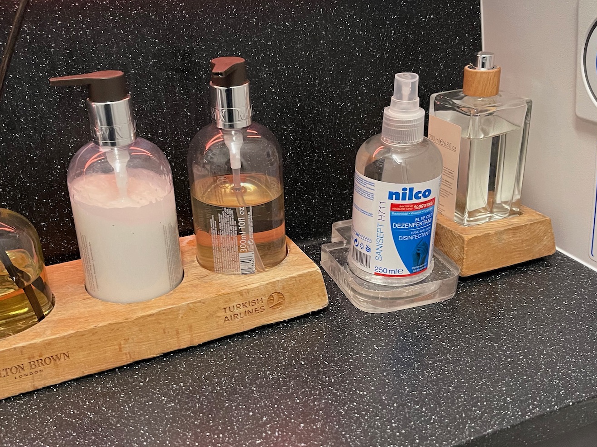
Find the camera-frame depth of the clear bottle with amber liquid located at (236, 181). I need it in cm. 67.0 centimeters.
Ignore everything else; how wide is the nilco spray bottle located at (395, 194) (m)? 0.063 meters.
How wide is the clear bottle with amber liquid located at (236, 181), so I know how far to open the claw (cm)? 6.8 centimeters.
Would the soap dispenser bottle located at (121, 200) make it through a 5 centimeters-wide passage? No.
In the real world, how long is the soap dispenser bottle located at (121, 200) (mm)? 163 millimeters.
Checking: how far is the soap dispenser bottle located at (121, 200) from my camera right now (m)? 0.621 meters.
